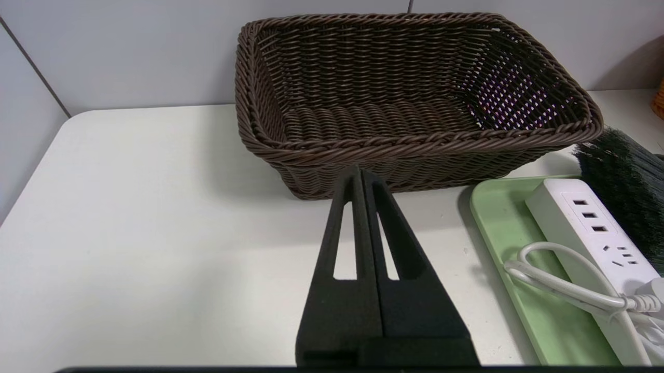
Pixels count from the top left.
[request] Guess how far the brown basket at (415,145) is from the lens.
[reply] 24.2 centimeters
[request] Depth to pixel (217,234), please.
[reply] 30.2 centimeters
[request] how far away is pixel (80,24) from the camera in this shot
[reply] 33.2 centimeters
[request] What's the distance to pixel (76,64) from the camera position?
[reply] 36.0 centimeters
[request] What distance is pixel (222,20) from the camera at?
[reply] 34.7 centimeters
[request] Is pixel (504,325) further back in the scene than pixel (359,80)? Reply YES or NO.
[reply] NO
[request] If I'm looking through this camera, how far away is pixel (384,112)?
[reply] 40.5 centimeters
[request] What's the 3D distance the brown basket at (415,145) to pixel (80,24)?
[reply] 35.2 centimeters
